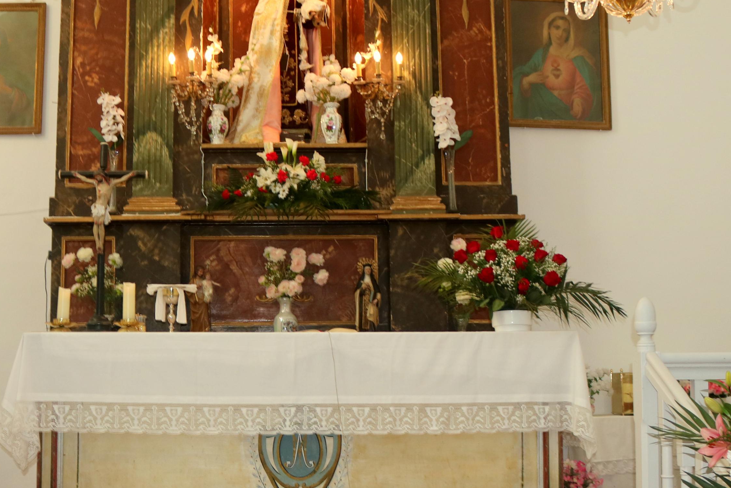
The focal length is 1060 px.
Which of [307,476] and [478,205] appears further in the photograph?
[478,205]

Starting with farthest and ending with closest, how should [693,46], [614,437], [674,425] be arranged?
[693,46] → [614,437] → [674,425]

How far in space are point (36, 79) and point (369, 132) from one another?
296cm

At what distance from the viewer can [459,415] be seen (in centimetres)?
535

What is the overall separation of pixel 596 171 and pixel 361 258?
249 cm

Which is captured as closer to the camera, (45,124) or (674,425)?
(674,425)

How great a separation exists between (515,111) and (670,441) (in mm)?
5297

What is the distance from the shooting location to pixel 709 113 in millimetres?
9453

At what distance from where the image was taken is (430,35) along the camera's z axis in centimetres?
824

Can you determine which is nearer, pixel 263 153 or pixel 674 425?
pixel 674 425

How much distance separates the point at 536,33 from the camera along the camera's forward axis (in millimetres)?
9309

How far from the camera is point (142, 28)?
26.4 ft

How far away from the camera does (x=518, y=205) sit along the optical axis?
8.84m

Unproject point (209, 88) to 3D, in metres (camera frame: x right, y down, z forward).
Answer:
(-1.17, -1.17, 7.94)

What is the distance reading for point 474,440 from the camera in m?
5.78

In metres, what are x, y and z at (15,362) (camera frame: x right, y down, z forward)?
(-1.71, 0.58, 5.10)

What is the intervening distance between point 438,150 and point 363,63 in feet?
2.90

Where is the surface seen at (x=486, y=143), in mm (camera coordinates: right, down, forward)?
(938, -785, 8327)

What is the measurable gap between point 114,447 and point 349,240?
2917 millimetres

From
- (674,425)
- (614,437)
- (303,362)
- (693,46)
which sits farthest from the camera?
(693,46)

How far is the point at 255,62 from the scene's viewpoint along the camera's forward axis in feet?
27.5

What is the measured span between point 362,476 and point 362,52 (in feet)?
13.2

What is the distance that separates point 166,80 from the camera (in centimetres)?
802
